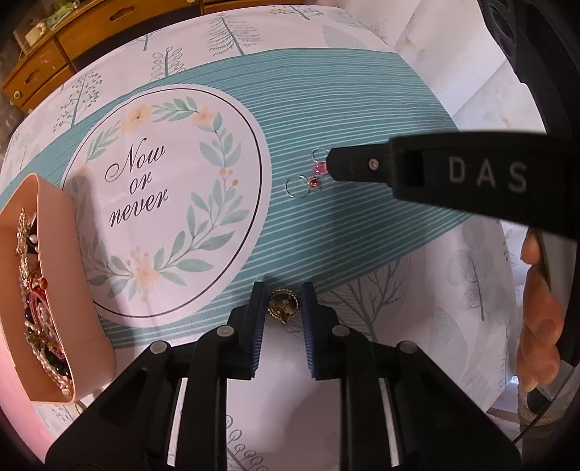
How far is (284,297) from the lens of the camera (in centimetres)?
12.7

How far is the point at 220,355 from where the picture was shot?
0.065 meters

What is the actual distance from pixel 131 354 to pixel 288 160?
7.07 inches

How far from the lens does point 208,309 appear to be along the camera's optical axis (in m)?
0.124

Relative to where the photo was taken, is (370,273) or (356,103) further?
(356,103)

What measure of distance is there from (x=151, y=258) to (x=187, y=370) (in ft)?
0.290

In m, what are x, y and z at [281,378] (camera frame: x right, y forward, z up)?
(-0.002, 0.118, -0.096)

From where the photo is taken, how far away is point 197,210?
0.137m

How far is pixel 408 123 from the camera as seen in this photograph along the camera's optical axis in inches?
6.88

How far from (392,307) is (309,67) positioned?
224 millimetres

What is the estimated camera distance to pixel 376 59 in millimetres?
198

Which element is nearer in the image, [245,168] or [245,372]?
[245,372]

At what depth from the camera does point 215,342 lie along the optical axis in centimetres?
6.8

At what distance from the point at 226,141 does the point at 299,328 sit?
0.448ft

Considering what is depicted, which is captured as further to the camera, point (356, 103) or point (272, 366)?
point (356, 103)

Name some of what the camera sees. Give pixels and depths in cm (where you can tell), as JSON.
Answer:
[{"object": "pink tray", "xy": [54, 290]}, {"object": "round gold brooch", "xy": [283, 305], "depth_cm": 12.6}]

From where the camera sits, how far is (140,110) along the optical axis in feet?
0.496

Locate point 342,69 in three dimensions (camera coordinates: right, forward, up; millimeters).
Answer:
(60, 183, 164)
